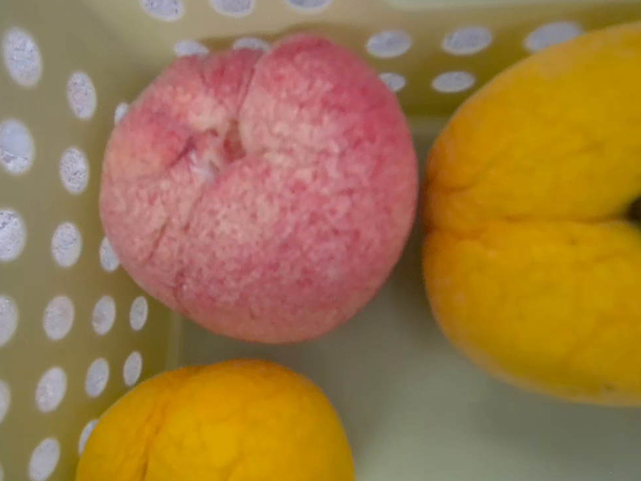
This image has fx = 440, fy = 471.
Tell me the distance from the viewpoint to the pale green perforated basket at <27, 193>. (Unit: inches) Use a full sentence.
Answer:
Measured from the camera, the pale green perforated basket at <27, 193> is 3.2 in away.
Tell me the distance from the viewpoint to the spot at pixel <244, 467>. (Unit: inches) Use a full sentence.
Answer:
Measured from the camera, the spot at pixel <244, 467> is 3.1 in away.
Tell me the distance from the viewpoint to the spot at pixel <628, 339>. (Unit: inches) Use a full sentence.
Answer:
Measured from the camera, the spot at pixel <628, 339> is 3.2 in away.
